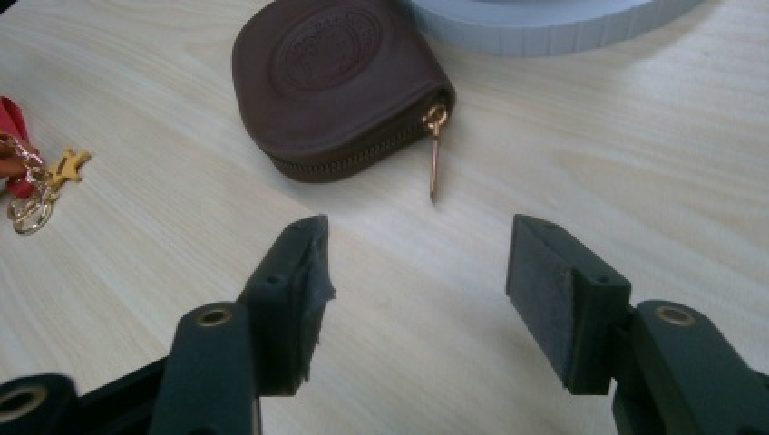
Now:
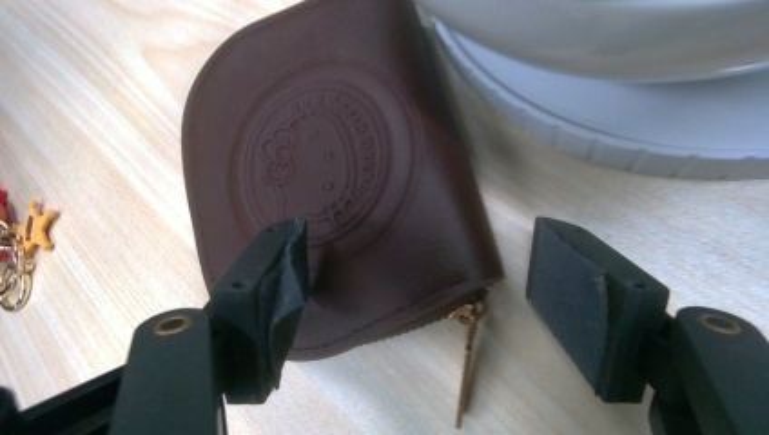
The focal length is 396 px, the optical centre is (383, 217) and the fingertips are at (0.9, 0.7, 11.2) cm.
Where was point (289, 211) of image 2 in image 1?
[313, 74]
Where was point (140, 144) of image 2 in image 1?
[177, 99]
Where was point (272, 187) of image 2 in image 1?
[301, 65]
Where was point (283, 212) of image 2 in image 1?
[309, 77]
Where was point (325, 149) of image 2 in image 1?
[338, 40]
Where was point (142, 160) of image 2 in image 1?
[177, 108]
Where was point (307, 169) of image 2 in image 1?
[326, 52]
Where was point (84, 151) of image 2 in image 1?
[123, 112]
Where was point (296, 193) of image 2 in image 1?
[318, 64]
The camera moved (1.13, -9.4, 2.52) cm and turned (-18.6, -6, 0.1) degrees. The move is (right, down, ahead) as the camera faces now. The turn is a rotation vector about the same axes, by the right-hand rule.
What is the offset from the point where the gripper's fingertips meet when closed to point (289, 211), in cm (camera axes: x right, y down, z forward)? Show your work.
Match in image 1: (313, 74)
Lens distortion: small
Corrected for the turn = (313, 74) rotated by (18.6, 6, -0.1) degrees = (345, -94)
Parallax in y = -94 - 211 = -305 px
Pixels from centre = -94 - 217 = -311 px
Depth = (focal length · move down - pixels from centre · move ahead) / parallax = (396 · (-9.4) - (-311) · 2.52) / (-305) = (-3722.4 - (-783.72)) / (-305) = -2938.68 / (-305) = 9.6 cm
Right of the camera = (x - centre x) · depth / focal length = (289 - 383) · 9.6 / 396 = -2.3 cm
Down from the camera = (y - centre y) · depth / focal length = (211 - 217) · 9.6 / 396 = -0.1 cm
Offset = (right, down, depth) - fingertips = (-2.3, -0.1, 9.6) - (0.9, 0.7, 11.2) = (-3.2, -0.8, -1.6) cm
Between the fingers? maybe
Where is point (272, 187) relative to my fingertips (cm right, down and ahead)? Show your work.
Match in image 1: (301, 65)
Lens distortion: small
Corrected for the turn = (301, 65) rotated by (18.6, 6, -0.1) degrees = (331, -106)
Parallax in y = -106 - 187 = -293 px
Pixels from centre = -106 - 217 = -323 px
Depth = (focal length · move down - pixels from centre · move ahead) / parallax = (396 · (-9.4) - (-323) · 2.52) / (-293) = (-3722.4 - (-813.96)) / (-293) = -2908.44 / (-293) = 9.9 cm
Right of the camera = (x - centre x) · depth / focal length = (272 - 383) · 9.9 / 396 = -2.8 cm
Down from the camera = (y - centre y) · depth / focal length = (187 - 217) · 9.9 / 396 = -0.8 cm
Offset = (right, down, depth) - fingertips = (-2.8, -0.8, 9.9) - (0.9, 0.7, 11.2) = (-3.7, -1.5, -1.3) cm
Between the fingers? maybe
